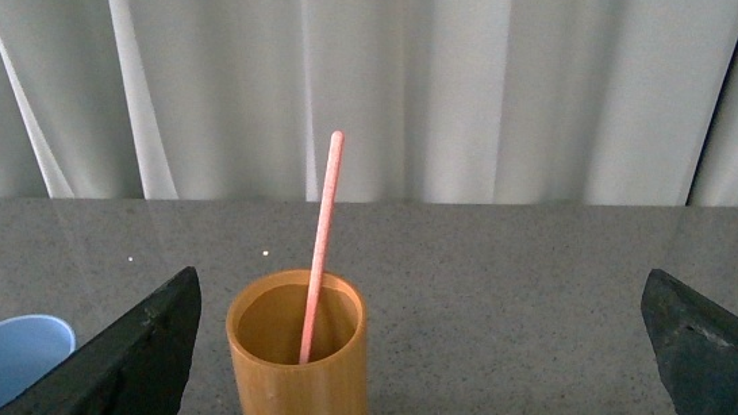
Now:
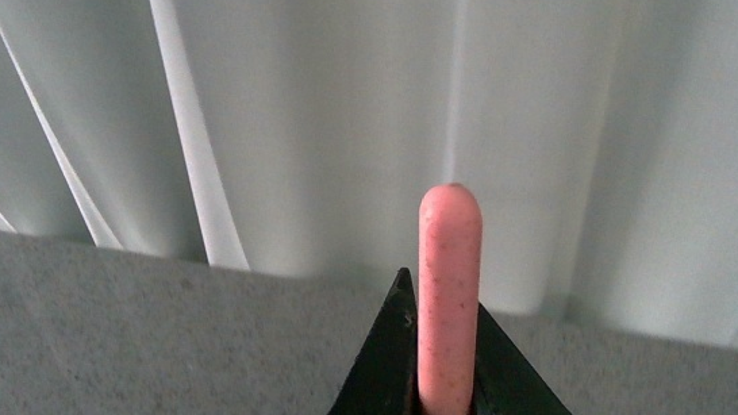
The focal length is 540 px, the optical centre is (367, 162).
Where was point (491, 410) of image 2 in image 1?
on the gripper
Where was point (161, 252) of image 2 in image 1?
[107, 194]
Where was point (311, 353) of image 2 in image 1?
[229, 235]
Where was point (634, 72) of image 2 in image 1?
[406, 36]
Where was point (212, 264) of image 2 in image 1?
[148, 198]
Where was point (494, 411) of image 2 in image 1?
on the gripper
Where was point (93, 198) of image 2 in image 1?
[56, 153]
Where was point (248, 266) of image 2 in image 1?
[176, 196]
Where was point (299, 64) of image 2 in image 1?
[210, 42]
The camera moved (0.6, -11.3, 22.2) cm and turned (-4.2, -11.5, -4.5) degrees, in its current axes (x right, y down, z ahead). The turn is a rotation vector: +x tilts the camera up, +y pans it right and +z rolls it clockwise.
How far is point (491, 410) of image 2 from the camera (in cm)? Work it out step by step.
In image 1: it moves with the camera, so can't triangulate
Estimated depth ≈ 6.5 cm
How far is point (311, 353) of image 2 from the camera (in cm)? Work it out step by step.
In image 1: (229, 235)
Lens distortion: small
Corrected for the turn = (229, 235) rotated by (4.2, 11.5, 4.5) degrees = (337, 187)
Shift in y = 187 - 353 = -166 px
Pixels from centre = 187 - 162 = 25 px
Depth = (focal length · move down - pixels from centre · move ahead) / shift = (540 · (-11.3) - 25 · 22.2) / (-166) = (-6102 - 555) / (-166) = -6657 / (-166) = 40.1 cm
